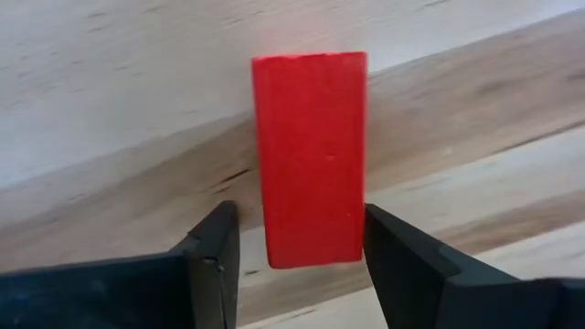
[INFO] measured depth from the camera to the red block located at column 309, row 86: 77 mm
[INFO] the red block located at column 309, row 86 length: 61 mm
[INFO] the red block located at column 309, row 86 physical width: 29 mm
